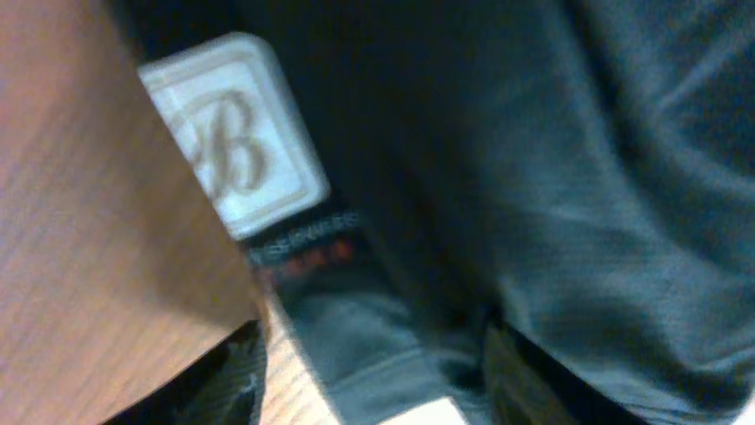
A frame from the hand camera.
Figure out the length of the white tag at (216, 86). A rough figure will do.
4 cm.

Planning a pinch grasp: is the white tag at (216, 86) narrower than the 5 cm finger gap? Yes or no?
Yes.

